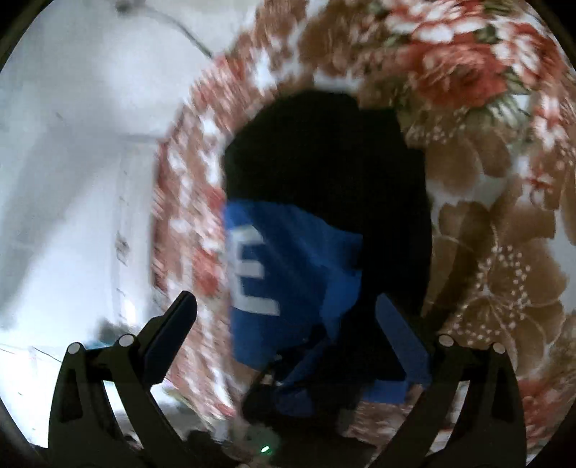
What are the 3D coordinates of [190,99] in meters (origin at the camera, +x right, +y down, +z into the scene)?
(-0.387, -0.527, 0.692)

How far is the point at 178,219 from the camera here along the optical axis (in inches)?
29.89

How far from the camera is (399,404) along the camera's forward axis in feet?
0.562

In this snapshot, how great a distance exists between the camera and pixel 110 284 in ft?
2.896

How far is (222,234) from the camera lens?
19.10 inches

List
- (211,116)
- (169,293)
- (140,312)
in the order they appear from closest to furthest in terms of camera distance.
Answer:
(211,116)
(169,293)
(140,312)

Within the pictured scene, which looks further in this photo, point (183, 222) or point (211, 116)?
point (183, 222)

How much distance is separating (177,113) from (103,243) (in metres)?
0.780

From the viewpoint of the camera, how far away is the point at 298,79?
337 millimetres

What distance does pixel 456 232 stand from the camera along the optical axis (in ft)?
0.550

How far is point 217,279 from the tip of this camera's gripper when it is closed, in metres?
0.406

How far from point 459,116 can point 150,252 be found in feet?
4.147

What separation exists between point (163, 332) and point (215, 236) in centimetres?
45.0

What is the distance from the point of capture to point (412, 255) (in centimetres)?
18.4

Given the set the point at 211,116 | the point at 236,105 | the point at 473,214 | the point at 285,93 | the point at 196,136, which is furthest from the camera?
the point at 196,136

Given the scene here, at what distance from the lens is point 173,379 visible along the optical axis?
2.615 ft

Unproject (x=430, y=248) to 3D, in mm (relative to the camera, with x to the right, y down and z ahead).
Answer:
(137, 16, 182)

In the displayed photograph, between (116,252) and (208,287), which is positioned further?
(116,252)

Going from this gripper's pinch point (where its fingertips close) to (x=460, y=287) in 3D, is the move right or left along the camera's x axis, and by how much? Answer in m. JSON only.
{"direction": "right", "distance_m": 0.160}

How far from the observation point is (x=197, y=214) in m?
0.613

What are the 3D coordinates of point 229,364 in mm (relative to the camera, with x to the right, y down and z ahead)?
(-134, 300, 427)

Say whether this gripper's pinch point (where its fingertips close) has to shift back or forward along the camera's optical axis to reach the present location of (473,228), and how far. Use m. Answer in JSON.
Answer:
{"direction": "forward", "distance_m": 0.026}

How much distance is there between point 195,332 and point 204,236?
0.991 feet

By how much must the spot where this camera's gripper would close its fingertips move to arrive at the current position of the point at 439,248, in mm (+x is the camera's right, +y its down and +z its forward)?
(146, -21, 49)

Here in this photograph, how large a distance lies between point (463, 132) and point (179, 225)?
0.838 metres

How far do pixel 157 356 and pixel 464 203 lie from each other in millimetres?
260

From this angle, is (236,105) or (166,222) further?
(166,222)
